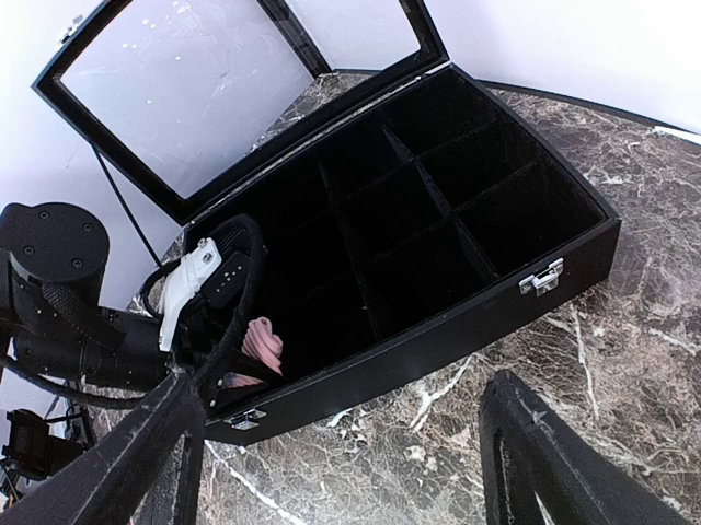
### How far away does the point at (444, 70) sit from the point where this was shot?
33.0 centimeters

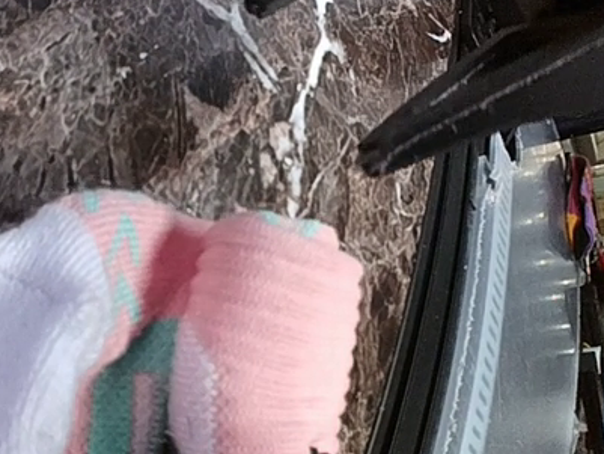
### How far away does the point at (484, 156) sit from the point where this was shot?
35.2 centimeters

